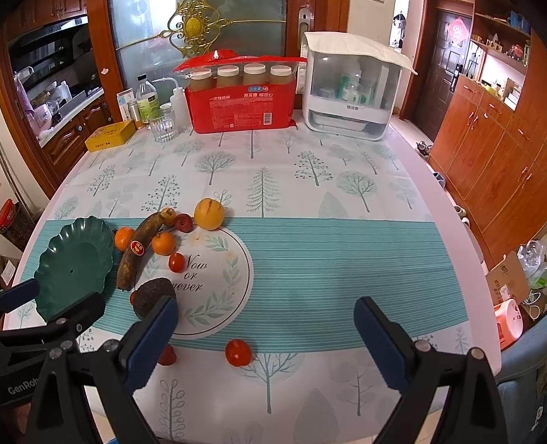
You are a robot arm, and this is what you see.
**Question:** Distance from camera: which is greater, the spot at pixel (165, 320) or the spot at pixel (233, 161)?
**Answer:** The spot at pixel (233, 161)

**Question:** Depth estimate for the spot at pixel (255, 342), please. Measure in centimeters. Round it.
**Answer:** ~27 cm

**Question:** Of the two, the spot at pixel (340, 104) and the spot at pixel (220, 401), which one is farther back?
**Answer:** The spot at pixel (340, 104)

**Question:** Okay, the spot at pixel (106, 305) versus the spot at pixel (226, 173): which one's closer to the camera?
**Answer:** The spot at pixel (106, 305)

